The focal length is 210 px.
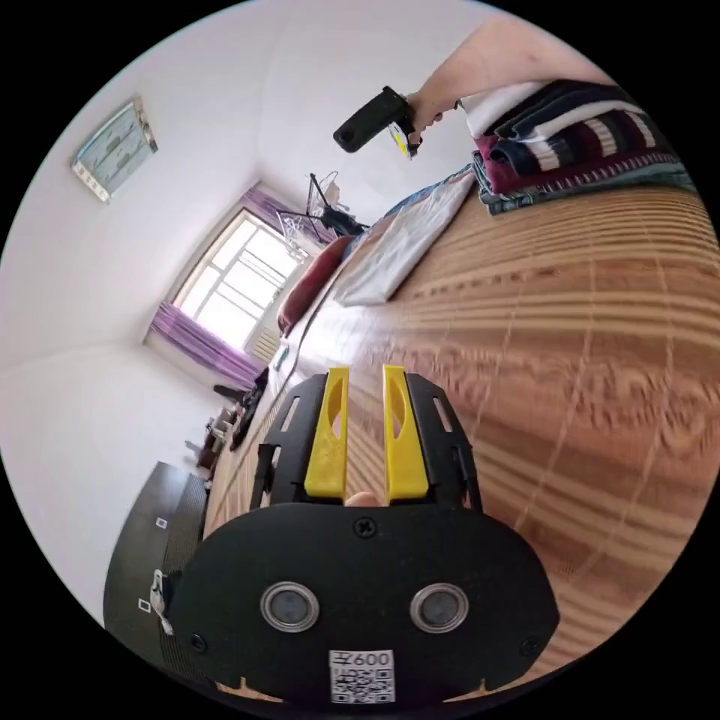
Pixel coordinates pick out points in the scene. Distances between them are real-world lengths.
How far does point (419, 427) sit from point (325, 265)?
1.382m

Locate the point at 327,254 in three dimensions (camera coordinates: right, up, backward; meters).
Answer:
(-0.236, 0.743, -1.280)

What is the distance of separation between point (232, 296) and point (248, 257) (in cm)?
82.8

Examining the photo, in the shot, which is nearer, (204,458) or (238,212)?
(204,458)

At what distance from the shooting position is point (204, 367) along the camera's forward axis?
10.957ft

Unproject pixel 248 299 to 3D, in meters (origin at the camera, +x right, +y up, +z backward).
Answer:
(-2.198, 1.291, -3.612)

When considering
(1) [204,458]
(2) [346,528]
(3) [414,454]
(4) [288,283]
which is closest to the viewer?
(2) [346,528]

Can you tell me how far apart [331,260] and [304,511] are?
1.427m

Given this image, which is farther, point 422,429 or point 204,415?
point 204,415

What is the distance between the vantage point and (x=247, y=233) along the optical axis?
131.04 inches

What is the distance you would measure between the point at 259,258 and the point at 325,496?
4557mm

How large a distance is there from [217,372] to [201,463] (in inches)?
83.77

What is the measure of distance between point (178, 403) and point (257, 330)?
6.469 ft

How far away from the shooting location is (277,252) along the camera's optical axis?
3.641 meters

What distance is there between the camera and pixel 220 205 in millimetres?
2558

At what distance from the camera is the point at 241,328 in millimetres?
3662

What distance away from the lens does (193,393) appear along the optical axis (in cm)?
289.1

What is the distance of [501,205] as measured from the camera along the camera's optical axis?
0.218 meters

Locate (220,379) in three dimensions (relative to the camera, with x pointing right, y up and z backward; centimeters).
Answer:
(-270.8, -23.1, -350.8)

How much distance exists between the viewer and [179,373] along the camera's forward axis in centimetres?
302.9

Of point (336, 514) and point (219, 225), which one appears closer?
point (336, 514)

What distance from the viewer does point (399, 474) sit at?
0.067 metres

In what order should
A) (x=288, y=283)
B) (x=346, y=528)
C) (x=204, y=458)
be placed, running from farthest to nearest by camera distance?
(x=288, y=283), (x=204, y=458), (x=346, y=528)
